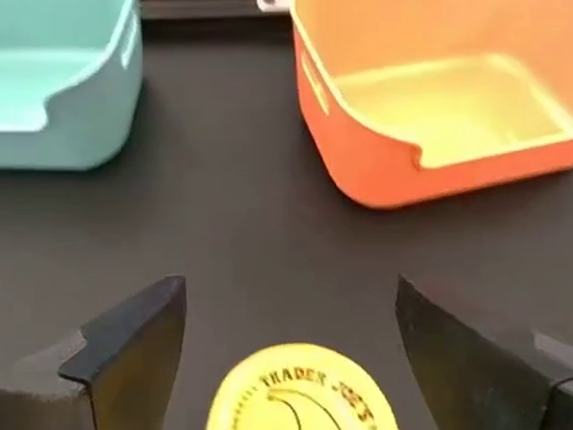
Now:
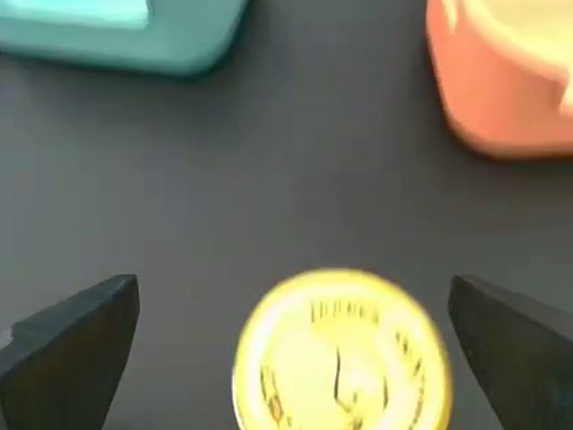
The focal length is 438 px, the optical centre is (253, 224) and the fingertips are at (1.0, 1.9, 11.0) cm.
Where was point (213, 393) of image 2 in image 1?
out of view
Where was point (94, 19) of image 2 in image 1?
out of view
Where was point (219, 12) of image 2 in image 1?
[116, 109]
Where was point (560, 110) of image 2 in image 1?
[420, 167]
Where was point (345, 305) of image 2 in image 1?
[292, 371]
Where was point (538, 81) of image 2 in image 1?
[400, 148]
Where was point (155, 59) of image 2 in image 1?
[54, 158]
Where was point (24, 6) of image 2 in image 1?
out of view
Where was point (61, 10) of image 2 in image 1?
out of view
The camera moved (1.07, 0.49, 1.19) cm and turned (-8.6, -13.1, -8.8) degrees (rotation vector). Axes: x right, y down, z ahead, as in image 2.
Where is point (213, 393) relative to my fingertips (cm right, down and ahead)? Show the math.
Match in image 1: out of view, so can't triangulate
Depth by eye ≈ 19.8 cm
Right of the camera = (x - centre x) * depth / focal length = (213 - 253) * 19.8 / 438 = -1.8 cm
Down from the camera = (y - centre y) * depth / focal length = (393 - 224) * 19.8 / 438 = 7.6 cm
Offset = (right, down, depth) - fingertips = (-1.8, 7.6, 19.8) - (1.0, 1.9, 11.0) = (-2.8, 5.7, 8.8) cm
Between the fingers? no
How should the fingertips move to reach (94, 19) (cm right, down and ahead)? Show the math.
Match in image 1: out of view, so can't triangulate
Depth by eye ≈ 24.2 cm
Right of the camera ≈ -8.9 cm
Down from the camera ≈ -11.5 cm
Offset = (right, down, depth) - fingertips = (-8.9, -11.5, 24.2) - (1.0, 1.9, 11.0) = (-9.9, -13.4, 13.2) cm
Between the fingers? no
